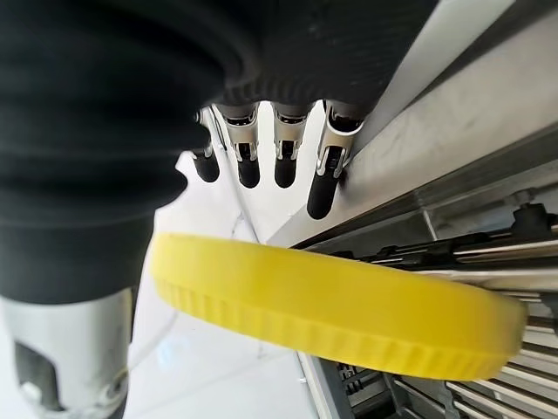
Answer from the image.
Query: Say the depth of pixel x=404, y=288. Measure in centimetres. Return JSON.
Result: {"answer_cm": 10.4}
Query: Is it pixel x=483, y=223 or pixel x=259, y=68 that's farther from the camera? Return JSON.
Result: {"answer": "pixel x=483, y=223"}
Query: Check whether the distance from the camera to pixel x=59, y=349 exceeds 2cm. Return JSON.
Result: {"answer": true}
